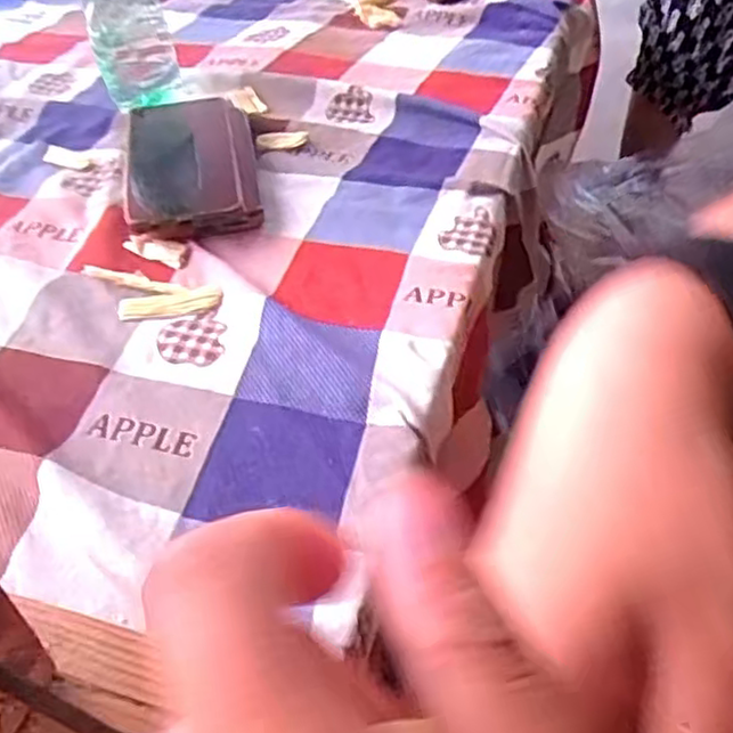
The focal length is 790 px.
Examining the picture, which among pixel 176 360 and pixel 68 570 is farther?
pixel 176 360

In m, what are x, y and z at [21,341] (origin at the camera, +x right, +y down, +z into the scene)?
(-0.202, -0.015, 0.462)

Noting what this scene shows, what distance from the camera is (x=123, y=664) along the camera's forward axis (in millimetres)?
281

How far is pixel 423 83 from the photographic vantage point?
2.310ft

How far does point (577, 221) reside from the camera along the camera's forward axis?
75.5cm

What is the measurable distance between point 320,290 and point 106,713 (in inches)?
11.20

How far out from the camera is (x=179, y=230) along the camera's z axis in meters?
0.525

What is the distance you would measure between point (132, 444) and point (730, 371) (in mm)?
299

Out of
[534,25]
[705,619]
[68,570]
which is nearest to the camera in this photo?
[705,619]

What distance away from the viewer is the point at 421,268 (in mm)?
499

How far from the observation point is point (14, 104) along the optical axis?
0.687 meters

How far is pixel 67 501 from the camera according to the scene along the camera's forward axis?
368 millimetres

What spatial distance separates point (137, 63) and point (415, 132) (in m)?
0.234

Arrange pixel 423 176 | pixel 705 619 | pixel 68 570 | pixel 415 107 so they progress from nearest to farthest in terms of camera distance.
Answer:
pixel 705 619, pixel 68 570, pixel 423 176, pixel 415 107

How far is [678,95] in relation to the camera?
3.220ft

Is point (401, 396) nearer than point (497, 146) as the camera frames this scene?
Yes

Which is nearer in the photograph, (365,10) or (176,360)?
(176,360)

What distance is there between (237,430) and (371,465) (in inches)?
2.87

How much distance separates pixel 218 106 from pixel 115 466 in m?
0.345

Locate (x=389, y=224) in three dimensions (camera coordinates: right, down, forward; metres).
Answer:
(0.016, -0.099, 0.548)

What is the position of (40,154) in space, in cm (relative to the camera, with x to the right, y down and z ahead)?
(-25.7, -16.7, 62.4)

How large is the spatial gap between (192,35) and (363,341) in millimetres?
508

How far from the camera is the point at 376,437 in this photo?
39.9 centimetres
